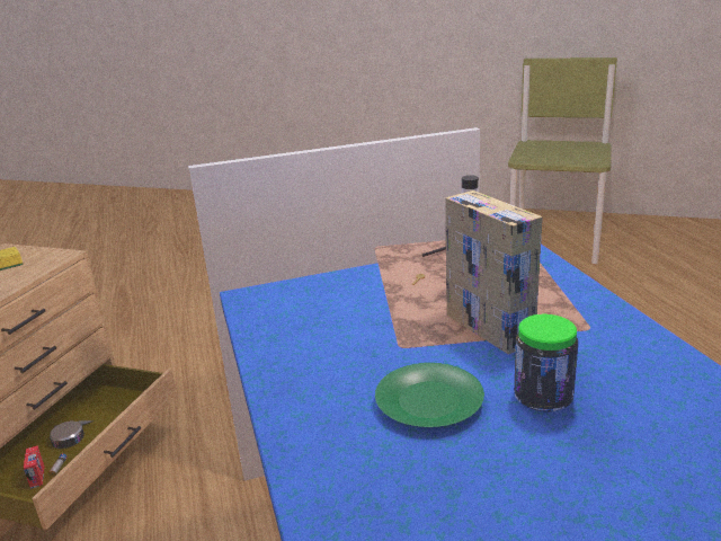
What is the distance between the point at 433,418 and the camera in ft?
3.061

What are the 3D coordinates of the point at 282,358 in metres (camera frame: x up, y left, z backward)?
(-0.146, 0.129, -1.113)

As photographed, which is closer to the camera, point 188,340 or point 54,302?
point 54,302

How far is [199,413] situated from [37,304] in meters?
0.640

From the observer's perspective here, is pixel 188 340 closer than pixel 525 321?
No

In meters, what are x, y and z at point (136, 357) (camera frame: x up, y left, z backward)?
(-0.328, 0.840, -2.551)

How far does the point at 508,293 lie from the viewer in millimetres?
1035

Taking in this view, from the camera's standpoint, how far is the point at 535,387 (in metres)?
0.921

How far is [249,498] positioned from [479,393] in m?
1.089

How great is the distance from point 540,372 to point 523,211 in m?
0.263

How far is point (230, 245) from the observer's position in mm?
1620

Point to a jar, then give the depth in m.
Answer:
(545, 362), 0.899 m

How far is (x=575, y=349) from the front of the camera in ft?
2.969

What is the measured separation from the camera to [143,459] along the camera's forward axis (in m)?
2.019

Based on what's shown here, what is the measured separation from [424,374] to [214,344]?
171.3 centimetres

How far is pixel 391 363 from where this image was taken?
1079 mm

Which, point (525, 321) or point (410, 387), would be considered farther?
point (410, 387)

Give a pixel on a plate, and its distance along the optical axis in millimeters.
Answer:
(429, 395), 988 millimeters

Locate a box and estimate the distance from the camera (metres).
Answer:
(491, 266), 1.054 metres

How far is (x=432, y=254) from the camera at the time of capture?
1.444 m
